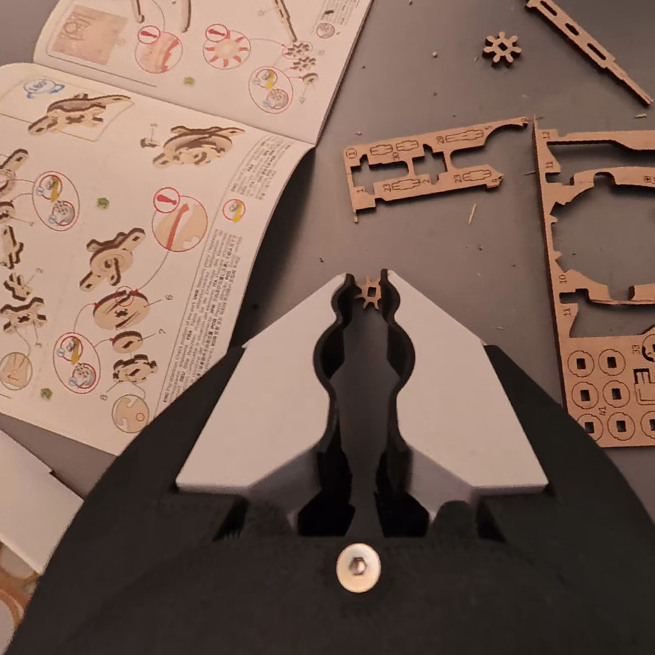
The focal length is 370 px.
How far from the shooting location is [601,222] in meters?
0.143

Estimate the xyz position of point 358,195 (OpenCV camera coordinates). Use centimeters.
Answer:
(1.4, -5.8, 15.6)

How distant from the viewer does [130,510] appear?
0.220ft

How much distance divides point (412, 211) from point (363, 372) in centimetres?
7.2

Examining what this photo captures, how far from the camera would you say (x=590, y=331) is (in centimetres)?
14.0

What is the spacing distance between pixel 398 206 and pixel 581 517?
0.428 ft

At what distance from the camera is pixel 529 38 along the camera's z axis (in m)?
0.158

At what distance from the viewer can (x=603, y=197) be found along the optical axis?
0.474 ft

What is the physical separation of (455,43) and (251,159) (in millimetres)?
112

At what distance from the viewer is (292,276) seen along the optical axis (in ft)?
0.522

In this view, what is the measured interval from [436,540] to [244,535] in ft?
0.096

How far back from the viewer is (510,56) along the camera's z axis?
6.10 inches

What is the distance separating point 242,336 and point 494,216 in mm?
118

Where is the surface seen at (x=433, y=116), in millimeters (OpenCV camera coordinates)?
(49, -97, 159)

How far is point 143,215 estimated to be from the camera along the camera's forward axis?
15.2cm

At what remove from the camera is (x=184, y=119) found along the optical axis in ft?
0.535

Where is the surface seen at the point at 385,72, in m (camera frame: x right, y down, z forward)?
(0.028, -0.120, 0.165)

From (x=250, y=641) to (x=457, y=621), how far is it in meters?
0.025
